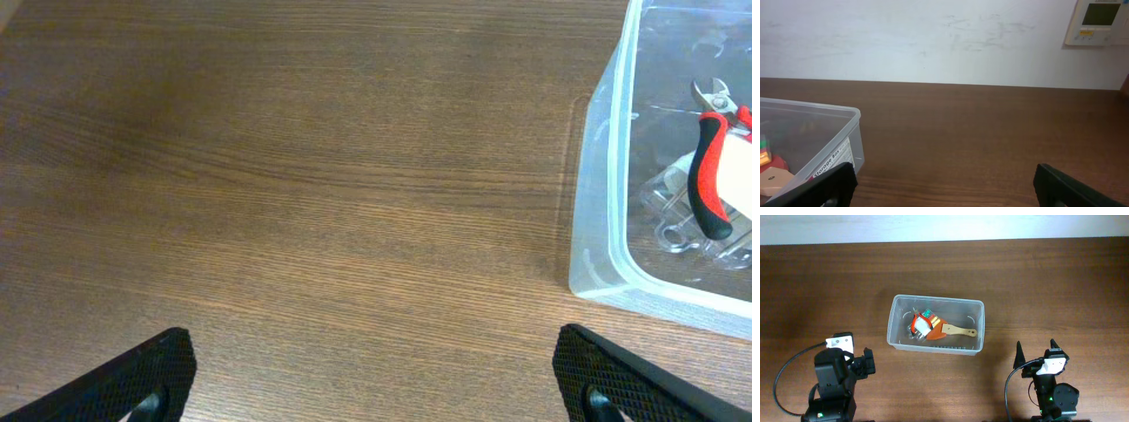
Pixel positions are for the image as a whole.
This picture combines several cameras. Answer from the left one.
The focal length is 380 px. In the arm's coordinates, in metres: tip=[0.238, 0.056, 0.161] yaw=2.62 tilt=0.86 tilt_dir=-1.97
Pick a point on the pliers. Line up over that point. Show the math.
Pliers: at (709, 164)
Where the gripper would land: (410, 360)
Gap right in the picture ~ 0.183 m
Gap up in the picture ~ 0.110 m
Picture right, in the arm's axes = (cos(yaw), sin(yaw)) = (cos(2.62), sin(2.62)) = (-0.867, 0.498)
Picture up, in the arm's axes = (-sin(yaw), cos(yaw)) = (-0.498, -0.867)
Move = gap right * picture right + gap up * picture up = 0.183 * (-0.867, 0.498) + 0.110 * (-0.498, -0.867) = (-0.213, -0.004) m
Target = tip + move = (0.238, 0.056) + (-0.213, -0.004) = (0.025, 0.052) m
Distance to move = sqrt((-0.213)**2 + (-0.004)**2) = 0.213 m
Lined up already (within 0.02 m)? 0.213 >= 0.02, so no
